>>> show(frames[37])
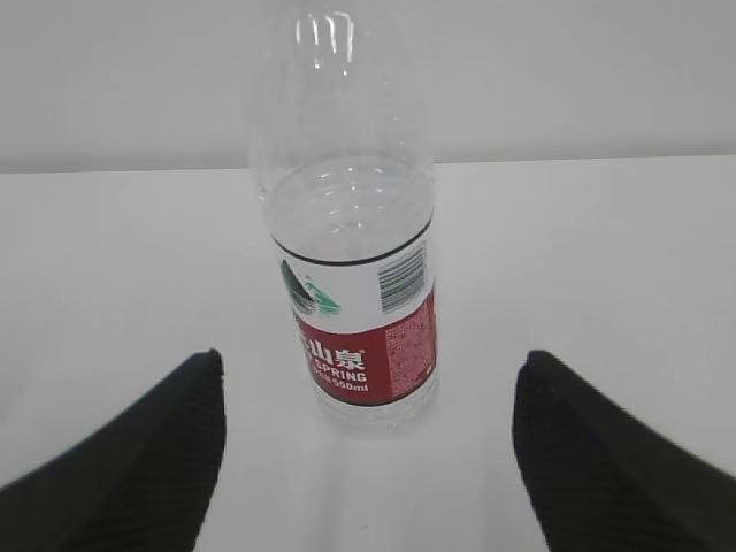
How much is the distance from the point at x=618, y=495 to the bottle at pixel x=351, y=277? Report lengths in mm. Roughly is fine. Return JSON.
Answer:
{"answer_mm": 126}
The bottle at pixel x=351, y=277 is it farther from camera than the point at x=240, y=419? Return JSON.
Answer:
{"answer": false}
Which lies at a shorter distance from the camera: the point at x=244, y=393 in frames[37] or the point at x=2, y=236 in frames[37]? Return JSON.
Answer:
{"answer": "point at x=244, y=393 in frames[37]"}
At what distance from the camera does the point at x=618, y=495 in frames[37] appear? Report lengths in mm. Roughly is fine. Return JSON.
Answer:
{"answer_mm": 77}
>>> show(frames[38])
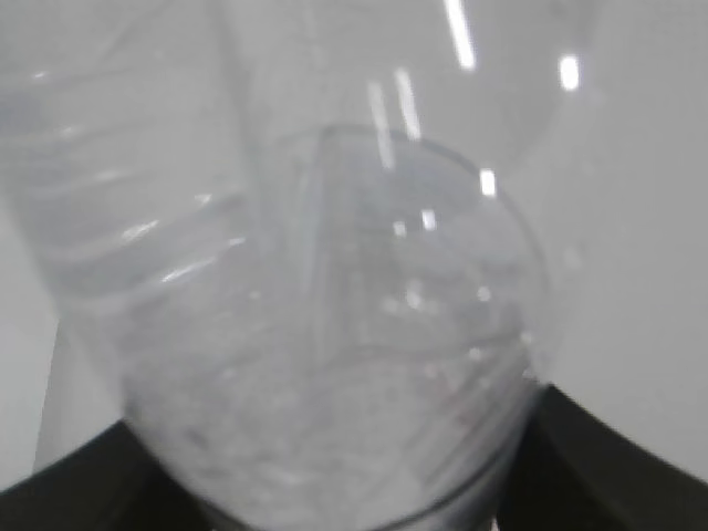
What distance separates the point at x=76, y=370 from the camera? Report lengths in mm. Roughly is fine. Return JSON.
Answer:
{"answer_mm": 436}
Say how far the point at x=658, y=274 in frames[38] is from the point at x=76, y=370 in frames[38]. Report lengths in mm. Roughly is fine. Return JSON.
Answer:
{"answer_mm": 421}
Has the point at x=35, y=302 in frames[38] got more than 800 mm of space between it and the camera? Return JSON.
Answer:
{"answer": false}
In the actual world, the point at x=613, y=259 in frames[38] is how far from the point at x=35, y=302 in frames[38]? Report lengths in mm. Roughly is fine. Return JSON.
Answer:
{"answer_mm": 402}
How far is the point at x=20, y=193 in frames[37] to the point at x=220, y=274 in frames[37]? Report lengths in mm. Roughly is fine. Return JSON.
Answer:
{"answer_mm": 225}
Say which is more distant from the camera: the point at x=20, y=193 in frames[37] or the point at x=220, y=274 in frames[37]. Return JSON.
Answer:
{"answer": "point at x=20, y=193 in frames[37]"}
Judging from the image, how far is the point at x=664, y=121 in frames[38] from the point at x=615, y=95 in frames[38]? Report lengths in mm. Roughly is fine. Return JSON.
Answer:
{"answer_mm": 31}
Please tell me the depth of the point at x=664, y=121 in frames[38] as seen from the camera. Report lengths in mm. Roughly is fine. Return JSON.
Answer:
{"answer_mm": 322}
